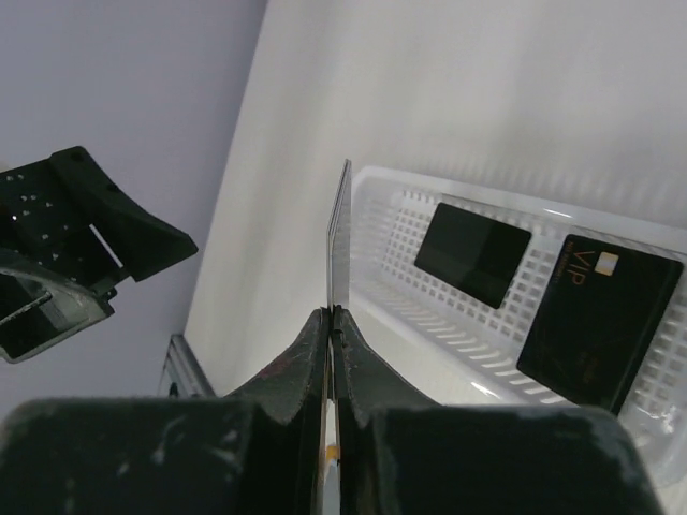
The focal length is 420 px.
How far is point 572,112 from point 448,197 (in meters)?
0.10

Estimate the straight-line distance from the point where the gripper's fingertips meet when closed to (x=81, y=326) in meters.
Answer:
0.15

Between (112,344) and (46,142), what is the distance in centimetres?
38.6

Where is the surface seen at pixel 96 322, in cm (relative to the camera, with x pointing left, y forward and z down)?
(12.5, 21.1, 3.1)

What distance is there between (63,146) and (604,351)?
0.80 metres

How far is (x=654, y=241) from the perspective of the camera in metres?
0.19

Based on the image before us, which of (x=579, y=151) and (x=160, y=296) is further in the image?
(x=160, y=296)

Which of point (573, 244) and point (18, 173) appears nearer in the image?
point (573, 244)

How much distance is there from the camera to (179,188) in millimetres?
805

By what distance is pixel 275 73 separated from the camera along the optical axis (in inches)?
25.85

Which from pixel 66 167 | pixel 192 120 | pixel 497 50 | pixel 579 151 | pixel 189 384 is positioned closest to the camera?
pixel 579 151

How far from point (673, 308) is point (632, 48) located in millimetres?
146

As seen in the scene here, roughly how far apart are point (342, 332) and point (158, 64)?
78.4cm

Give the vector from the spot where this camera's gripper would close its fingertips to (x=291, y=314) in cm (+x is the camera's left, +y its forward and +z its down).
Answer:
(5.7, 34.1, 4.2)

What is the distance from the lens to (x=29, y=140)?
664 millimetres

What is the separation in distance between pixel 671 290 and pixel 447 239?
0.14 meters

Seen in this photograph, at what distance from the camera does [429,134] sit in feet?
1.16

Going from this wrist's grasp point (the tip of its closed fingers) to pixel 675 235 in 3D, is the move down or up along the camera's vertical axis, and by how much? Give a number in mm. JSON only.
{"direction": "up", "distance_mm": 31}

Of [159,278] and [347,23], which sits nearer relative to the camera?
[347,23]

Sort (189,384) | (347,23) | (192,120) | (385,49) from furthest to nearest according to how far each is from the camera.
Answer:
(192,120)
(189,384)
(347,23)
(385,49)

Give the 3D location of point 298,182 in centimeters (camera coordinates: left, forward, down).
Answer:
(5.6, 52.9, -9.8)

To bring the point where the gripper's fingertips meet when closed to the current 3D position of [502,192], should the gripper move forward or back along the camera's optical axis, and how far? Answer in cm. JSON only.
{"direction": "forward", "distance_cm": 9.2}

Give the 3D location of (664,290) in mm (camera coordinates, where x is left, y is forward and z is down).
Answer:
(-153, 197, 14)

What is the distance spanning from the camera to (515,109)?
289 millimetres

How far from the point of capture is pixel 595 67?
24.9 cm

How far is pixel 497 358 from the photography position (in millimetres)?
262

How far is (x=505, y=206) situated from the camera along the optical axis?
0.24m
